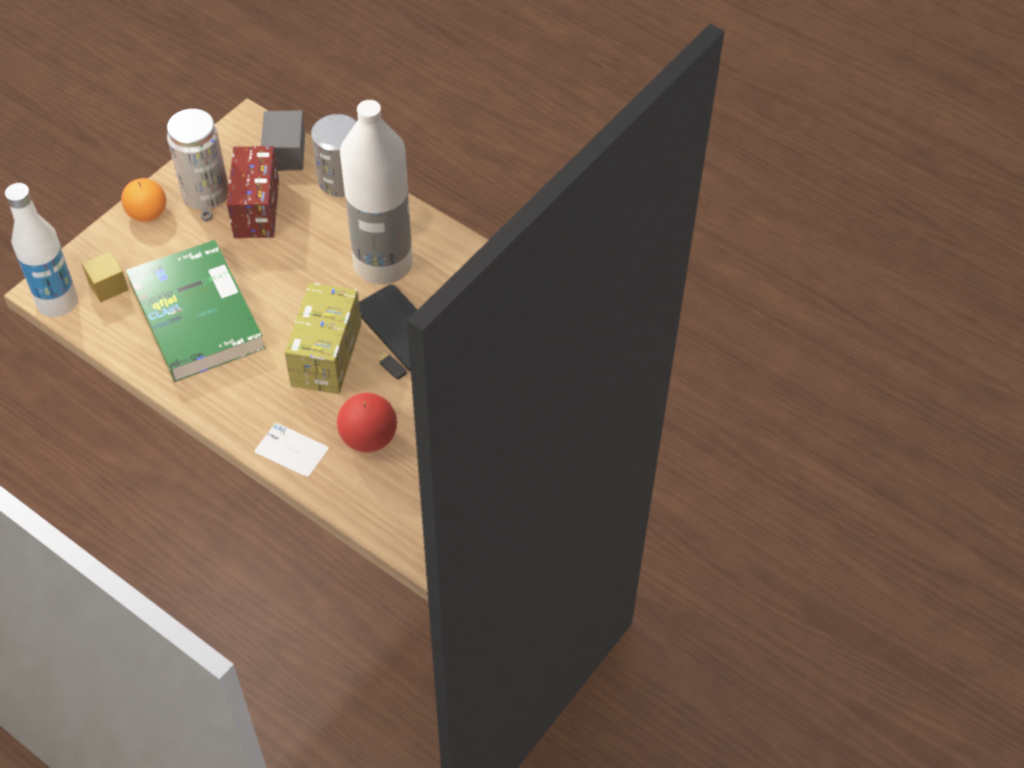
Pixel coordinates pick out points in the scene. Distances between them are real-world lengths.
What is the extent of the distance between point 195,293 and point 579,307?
66.7cm

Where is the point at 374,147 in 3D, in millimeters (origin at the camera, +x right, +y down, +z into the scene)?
(-183, -315, 2048)

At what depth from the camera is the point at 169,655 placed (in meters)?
1.57

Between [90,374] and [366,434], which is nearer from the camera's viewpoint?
[366,434]

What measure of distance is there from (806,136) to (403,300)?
1.74 m

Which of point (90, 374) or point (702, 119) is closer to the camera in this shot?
point (702, 119)

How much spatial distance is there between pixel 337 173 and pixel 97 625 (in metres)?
0.87

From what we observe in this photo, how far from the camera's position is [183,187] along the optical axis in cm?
229.9

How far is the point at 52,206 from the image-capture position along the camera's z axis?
351.3 cm

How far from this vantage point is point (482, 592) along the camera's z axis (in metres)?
2.05

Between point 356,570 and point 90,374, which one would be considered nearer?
point 356,570

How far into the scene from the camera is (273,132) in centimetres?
236.1

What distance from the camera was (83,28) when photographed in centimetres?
386.2

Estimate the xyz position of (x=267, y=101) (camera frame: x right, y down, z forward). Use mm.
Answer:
(-590, -682, 3717)

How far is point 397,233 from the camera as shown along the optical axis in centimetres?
217.6

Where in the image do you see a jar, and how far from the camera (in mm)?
[198,159], 2240 mm

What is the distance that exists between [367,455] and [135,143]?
1.82 metres

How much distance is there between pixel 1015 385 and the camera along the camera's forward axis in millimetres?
3241
